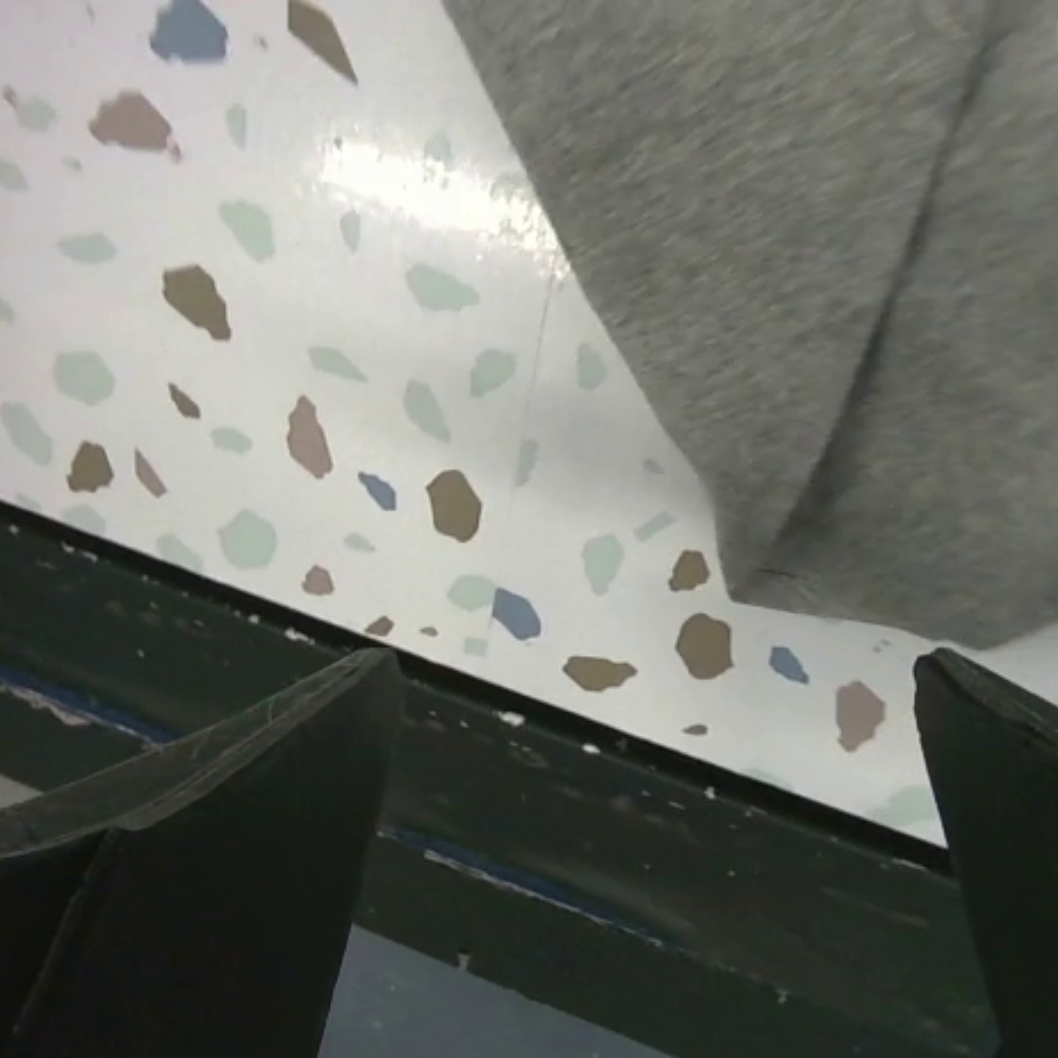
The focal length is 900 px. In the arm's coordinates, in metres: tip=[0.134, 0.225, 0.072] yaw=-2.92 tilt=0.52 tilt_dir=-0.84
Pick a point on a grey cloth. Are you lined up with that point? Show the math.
Grey cloth: at (849, 238)
Where the gripper would land: (729, 529)
Error right in the image ≈ 0.023 m
Error up in the image ≈ 0.064 m
Image right, in the arm's axes = (cos(yaw), sin(yaw)) = (cos(-2.92), sin(-2.92)) = (-0.976, -0.220)
Image up, in the arm's axes = (-sin(yaw), cos(yaw)) = (0.220, -0.976)
Move = error right × image right + error up × image up = 0.023 × (-0.976, -0.220) + 0.064 × (0.220, -0.976) = (-0.008, -0.068) m
Goal = tip + move = (0.134, 0.225) + (-0.008, -0.068) = (0.126, 0.157) m
Length of the move = √((-0.008)² + (-0.068)²) = 0.068 m
Lined up (within 0.02 m)? 0.068 ≥ 0.02, so no
